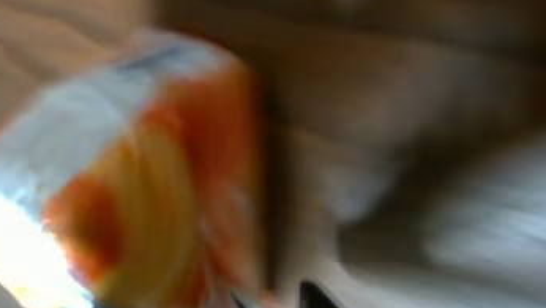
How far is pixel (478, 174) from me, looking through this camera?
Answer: Pixel (478, 174) sits about 7.2 centimetres away.
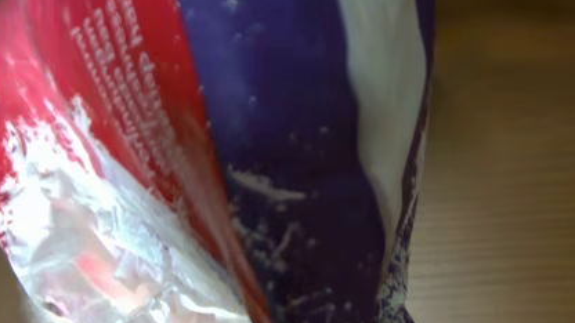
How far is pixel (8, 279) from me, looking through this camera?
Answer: Pixel (8, 279) sits about 21.3 centimetres away.
